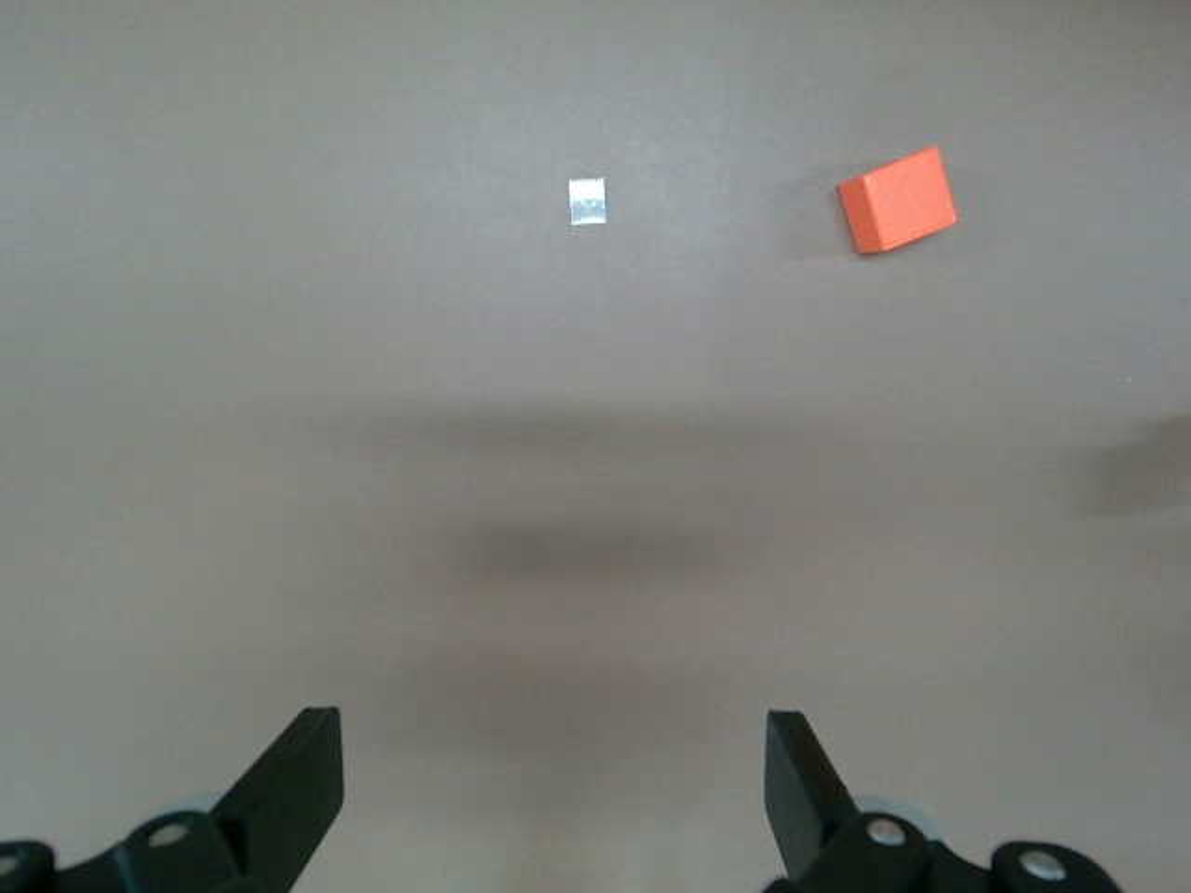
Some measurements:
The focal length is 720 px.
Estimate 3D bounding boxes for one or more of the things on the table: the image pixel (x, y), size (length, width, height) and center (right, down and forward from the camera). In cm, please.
1. orange block: [894, 205], [5.8, 4.9, 4.8], [19.3, -15.8, 47.0] cm

